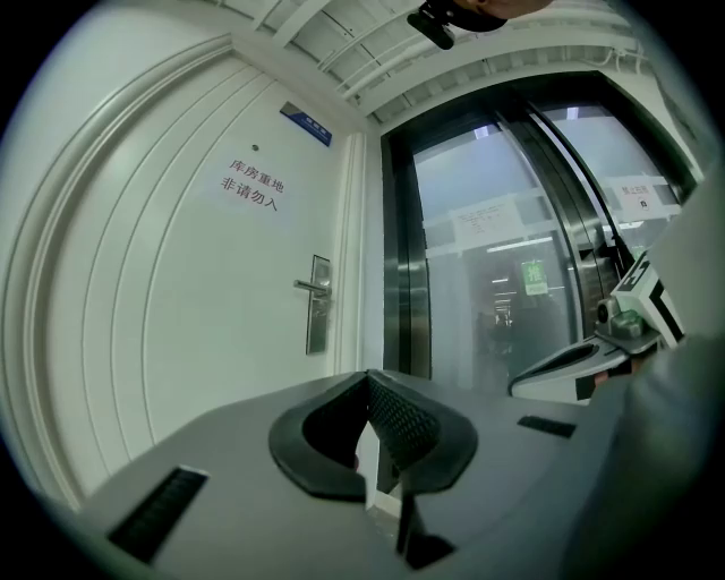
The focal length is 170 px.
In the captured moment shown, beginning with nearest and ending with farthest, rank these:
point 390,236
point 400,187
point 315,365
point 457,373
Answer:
point 315,365 → point 457,373 → point 390,236 → point 400,187

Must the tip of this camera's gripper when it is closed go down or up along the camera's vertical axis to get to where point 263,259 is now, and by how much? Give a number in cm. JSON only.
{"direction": "up", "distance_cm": 13.2}

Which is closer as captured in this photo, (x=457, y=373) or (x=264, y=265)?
(x=264, y=265)

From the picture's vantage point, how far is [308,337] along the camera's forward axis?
51.5 centimetres

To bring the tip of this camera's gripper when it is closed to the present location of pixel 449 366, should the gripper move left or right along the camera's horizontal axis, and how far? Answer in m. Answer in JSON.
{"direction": "right", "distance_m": 0.379}

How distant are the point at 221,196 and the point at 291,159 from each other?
1.054 ft

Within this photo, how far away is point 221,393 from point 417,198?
1224mm

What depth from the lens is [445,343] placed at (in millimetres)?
713

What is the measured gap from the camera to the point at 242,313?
38.3 cm

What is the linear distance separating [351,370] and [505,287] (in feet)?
2.304

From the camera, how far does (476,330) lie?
2.104 feet

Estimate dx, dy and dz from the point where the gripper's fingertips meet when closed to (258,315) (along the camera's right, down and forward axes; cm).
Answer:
(-28.6, 2.1, 30.4)

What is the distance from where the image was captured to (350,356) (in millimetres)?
587

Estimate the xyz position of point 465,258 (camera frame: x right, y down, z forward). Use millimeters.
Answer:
(477, -136, 724)

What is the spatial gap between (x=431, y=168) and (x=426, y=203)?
279mm

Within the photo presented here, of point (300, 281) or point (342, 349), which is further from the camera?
point (342, 349)

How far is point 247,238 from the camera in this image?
1.345 feet

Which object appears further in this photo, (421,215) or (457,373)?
(421,215)

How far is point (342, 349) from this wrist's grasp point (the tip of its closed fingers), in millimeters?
498

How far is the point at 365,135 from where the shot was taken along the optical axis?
0.885 m

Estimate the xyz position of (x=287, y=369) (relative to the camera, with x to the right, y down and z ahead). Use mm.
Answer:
(-221, 240, 446)

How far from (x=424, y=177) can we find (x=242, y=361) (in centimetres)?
126.7

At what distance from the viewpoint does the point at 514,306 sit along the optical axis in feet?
1.821

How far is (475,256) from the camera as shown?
27.35 inches

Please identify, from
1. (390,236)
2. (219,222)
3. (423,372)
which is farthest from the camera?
(390,236)

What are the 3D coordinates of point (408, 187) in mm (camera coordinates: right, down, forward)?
(295, -655, 1001)

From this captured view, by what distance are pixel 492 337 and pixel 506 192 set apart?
0.687 m
